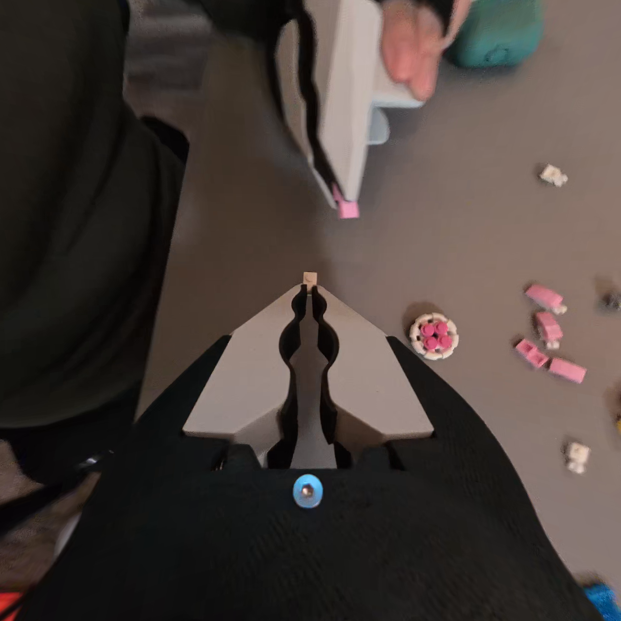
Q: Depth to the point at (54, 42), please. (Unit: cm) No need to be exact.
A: 13
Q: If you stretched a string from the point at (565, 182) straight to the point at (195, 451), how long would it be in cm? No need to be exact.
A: 26
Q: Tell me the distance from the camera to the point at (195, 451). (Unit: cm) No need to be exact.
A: 6
